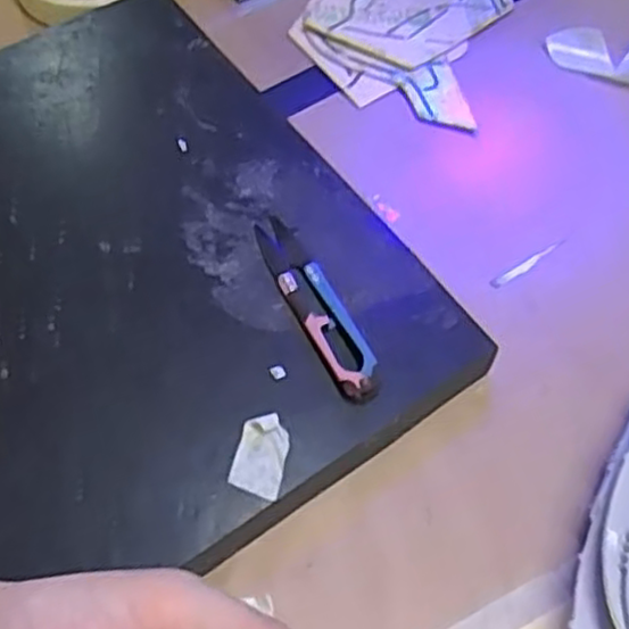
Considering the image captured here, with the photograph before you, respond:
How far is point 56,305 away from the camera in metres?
0.359

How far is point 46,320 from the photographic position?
1.162ft

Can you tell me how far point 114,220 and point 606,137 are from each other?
0.280m

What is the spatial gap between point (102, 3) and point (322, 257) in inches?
8.78

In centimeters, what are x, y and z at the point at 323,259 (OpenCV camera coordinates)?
(0.4, -2.6, 38.0)

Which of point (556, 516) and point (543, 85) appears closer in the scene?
point (556, 516)

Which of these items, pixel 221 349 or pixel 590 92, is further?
pixel 590 92

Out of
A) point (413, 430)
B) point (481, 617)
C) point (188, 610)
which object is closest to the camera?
point (188, 610)

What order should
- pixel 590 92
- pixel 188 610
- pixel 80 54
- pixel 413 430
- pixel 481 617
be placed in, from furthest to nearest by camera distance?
pixel 590 92 → pixel 80 54 → pixel 413 430 → pixel 481 617 → pixel 188 610

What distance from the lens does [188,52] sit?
44.5cm

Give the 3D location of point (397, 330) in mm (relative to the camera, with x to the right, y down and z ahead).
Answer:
(36, 7, 363)

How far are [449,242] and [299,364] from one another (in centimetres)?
11.9

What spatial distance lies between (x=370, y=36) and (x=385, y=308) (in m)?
0.201

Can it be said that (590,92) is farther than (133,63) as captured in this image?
Yes

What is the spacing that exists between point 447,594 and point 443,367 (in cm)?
9.1

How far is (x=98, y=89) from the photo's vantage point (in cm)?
42.8

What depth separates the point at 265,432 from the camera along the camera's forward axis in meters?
0.335

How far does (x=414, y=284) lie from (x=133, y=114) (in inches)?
6.90

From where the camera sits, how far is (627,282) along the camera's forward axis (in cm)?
41.4

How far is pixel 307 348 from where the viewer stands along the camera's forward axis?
357mm

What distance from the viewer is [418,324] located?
366mm

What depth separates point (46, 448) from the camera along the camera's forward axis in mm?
325

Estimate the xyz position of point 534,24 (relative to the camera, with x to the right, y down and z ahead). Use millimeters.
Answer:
(137, -181, 505)
